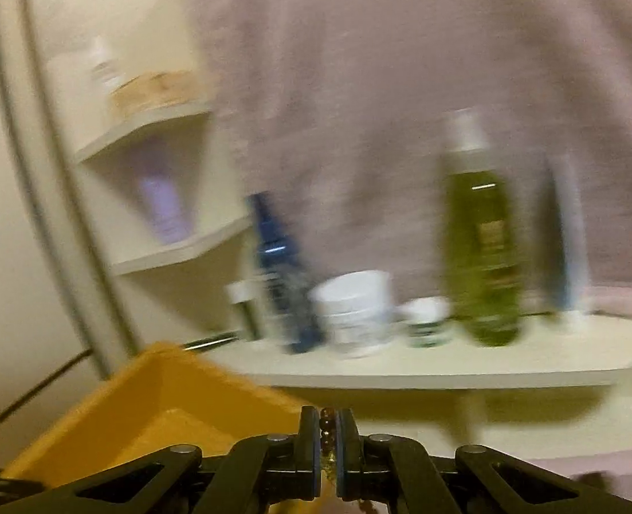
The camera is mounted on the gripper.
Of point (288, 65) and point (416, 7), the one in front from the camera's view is point (416, 7).
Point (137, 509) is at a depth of 57 mm.
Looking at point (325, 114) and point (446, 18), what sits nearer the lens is point (446, 18).
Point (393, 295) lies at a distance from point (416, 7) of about 249 mm.
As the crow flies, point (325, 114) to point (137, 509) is 338 mm.
